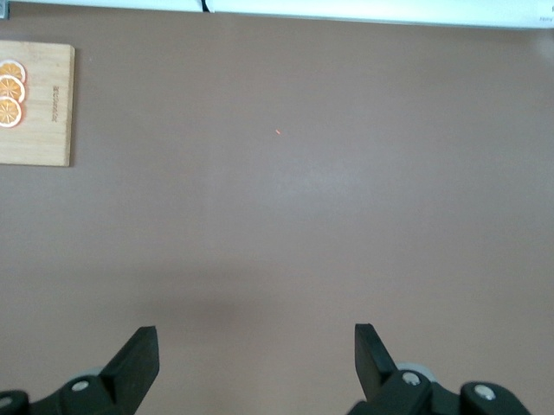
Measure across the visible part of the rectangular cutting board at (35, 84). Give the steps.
Real size ≈ 23.9 cm
Edge pixels: (33, 164), (37, 42)
Apparent size = √((37 - 33)² + (164 - 42)²) = 122 px
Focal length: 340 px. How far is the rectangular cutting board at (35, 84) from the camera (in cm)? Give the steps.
Depth = focal length · real size / apparent size = 340 · 23.9 / 122 = 66.6 cm
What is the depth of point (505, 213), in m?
0.690
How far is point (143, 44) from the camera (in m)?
0.670
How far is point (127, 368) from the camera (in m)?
0.119
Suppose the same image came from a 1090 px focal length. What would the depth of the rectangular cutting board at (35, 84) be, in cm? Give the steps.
Depth = focal length · real size / apparent size = 1090 · 23.9 / 122 = 213.5 cm
